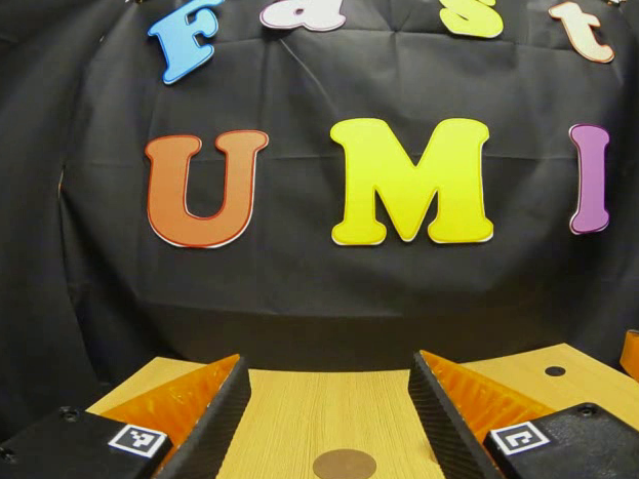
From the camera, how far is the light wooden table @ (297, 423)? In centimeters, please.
The distance from the camera to the light wooden table @ (297, 423) is 48 cm.

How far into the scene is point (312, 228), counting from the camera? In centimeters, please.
In camera coordinates, point (312, 228) has a depth of 67 cm.

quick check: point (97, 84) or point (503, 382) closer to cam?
Out of point (97, 84) and point (503, 382), closest to the camera is point (503, 382).

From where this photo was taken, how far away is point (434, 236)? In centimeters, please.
In camera coordinates, point (434, 236) has a depth of 66 cm.

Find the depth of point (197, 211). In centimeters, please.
Along the camera's viewing axis, point (197, 211) is 67 cm out.

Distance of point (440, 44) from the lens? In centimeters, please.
The z-distance from the camera to point (440, 44) is 63 cm.

